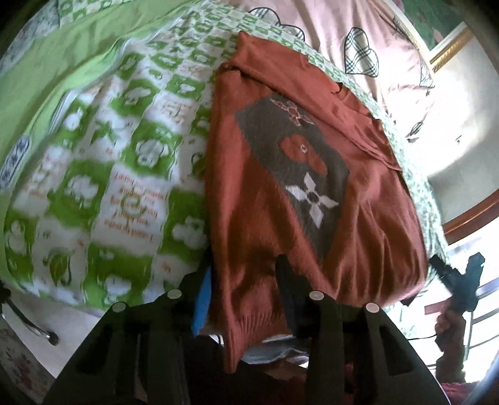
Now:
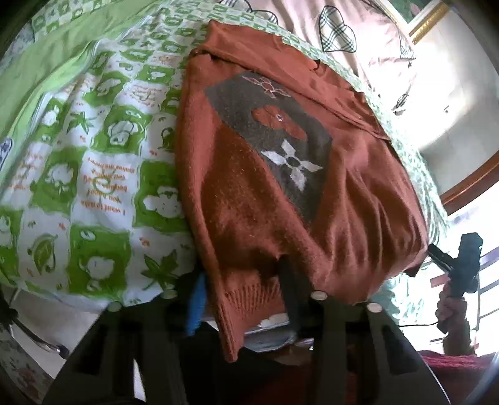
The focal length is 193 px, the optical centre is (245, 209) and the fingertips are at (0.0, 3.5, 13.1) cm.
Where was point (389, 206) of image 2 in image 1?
[394, 240]
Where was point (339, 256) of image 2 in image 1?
[343, 289]
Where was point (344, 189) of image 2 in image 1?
[355, 225]
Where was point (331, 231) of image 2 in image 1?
[340, 267]
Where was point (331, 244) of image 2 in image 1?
[337, 278]
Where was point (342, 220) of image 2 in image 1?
[350, 256]
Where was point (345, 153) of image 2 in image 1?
[359, 187]
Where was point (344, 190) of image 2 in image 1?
[355, 226]
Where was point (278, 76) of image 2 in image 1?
[304, 100]
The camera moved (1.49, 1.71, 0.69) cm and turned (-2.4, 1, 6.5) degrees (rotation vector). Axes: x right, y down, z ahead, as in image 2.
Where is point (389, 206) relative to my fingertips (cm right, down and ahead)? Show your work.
Same point in image 1: (394, 240)
Lens distortion: too large to triangulate
Depth by eye ≈ 23.7 cm
Right of the camera ≈ 22.1 cm
Down from the camera ≈ -0.5 cm
From the fingertips = (right, down, depth) − fingertips = (22.1, -0.5, 23.7) − (0.0, 3.5, 13.1) = (22.1, -4.0, 10.6) cm
Would the fingertips close on that exact spot? no
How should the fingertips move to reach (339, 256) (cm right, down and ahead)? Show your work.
Same point in image 1: (343, 289)
Lens distortion: too large to triangulate
Depth by eye ≈ 15.2 cm
Right of the camera ≈ 8.2 cm
Down from the camera ≈ 4.1 cm
From the fingertips = (right, down, depth) − fingertips = (8.2, 4.1, 15.2) − (0.0, 3.5, 13.1) = (8.2, 0.6, 2.1) cm
Would the fingertips close on that exact spot? no
